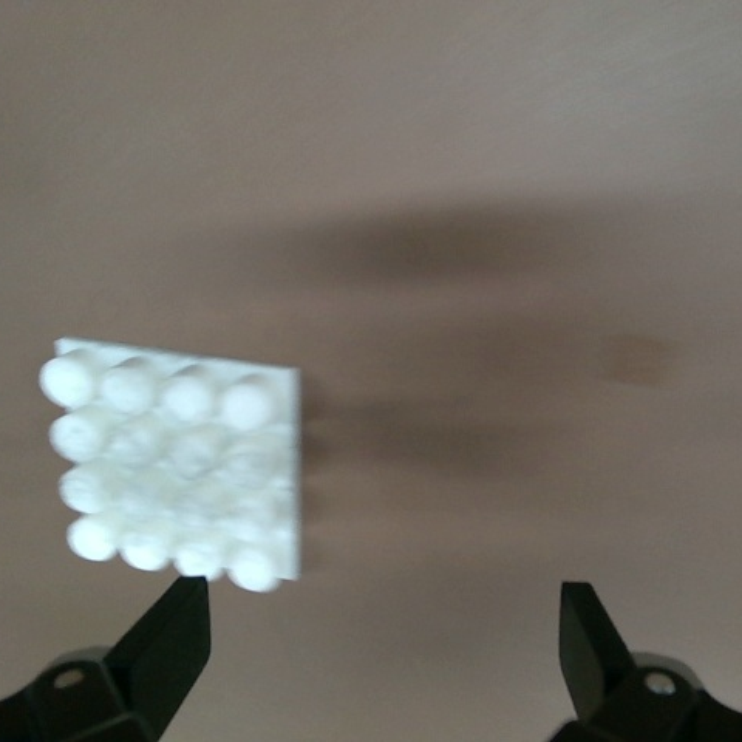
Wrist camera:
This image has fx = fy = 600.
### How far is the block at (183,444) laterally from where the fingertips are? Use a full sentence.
The side-to-side move that centers the gripper on the block at (183,444) is 10.8 centimeters to the left.

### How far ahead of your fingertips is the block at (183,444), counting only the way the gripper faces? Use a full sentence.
In the pointing direction, the distance still to close between the jaws and the block at (183,444) is 13.0 centimeters.

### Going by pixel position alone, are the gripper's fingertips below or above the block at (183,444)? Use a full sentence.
In the image, the gripper's fingertips are below the block at (183,444).

